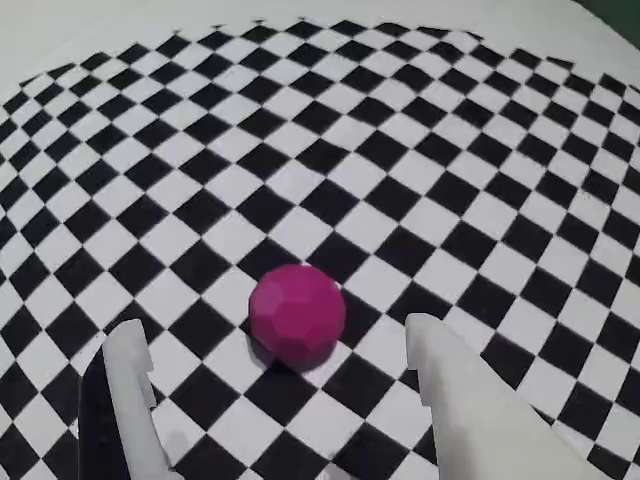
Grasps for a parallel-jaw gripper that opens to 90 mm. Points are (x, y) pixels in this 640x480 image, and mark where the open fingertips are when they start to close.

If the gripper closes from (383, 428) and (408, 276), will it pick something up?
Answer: No

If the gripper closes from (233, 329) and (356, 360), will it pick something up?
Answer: Yes

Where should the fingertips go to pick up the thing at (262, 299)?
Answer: [[223, 332], [376, 325]]

